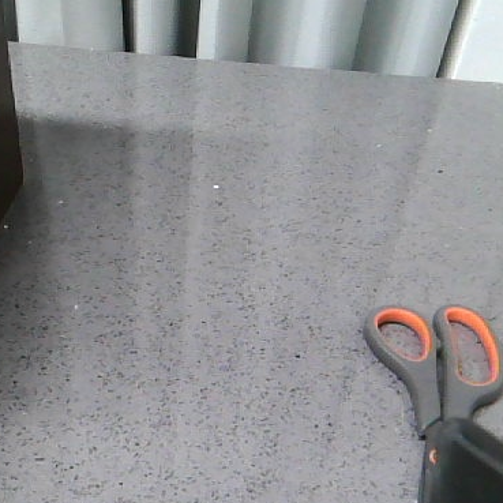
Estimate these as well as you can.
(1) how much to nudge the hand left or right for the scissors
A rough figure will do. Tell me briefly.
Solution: Maybe 128 millimetres right.
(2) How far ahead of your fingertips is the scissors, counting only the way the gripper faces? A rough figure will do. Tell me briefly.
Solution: Approx. 210 millimetres.
